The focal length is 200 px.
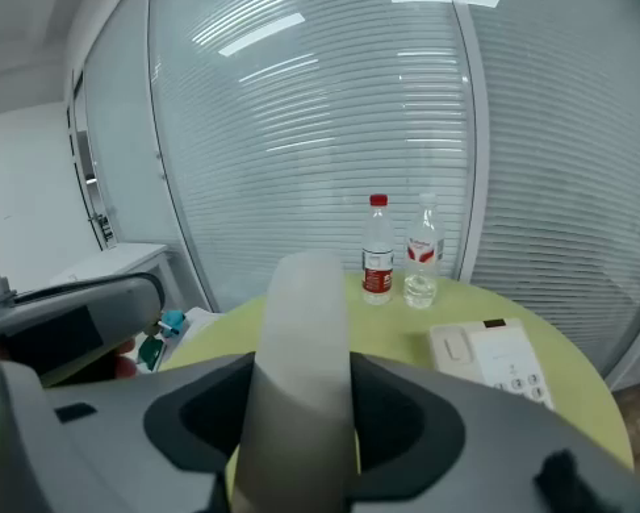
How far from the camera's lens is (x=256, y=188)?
62.3 cm

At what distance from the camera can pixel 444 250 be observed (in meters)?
0.516

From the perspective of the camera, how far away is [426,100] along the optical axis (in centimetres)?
37.2

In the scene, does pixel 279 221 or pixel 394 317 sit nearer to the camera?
pixel 394 317

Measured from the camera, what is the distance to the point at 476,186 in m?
0.387

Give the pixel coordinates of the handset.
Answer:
(490, 358)

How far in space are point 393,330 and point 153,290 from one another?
376 millimetres

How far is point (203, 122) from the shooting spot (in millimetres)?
562

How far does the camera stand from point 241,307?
455mm

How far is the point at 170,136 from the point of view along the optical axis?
0.622 metres

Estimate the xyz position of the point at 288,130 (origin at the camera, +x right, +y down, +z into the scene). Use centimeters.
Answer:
(-8.5, -36.1, 50.7)

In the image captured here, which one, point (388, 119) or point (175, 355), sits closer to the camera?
point (175, 355)

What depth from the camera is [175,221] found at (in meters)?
0.786

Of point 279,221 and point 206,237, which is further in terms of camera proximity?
point 206,237

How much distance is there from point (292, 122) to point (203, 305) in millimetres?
1058

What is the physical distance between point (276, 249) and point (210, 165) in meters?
0.406

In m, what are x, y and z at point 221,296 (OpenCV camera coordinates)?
(-0.520, 0.215, 0.963)

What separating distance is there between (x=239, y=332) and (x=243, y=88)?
68.9 centimetres
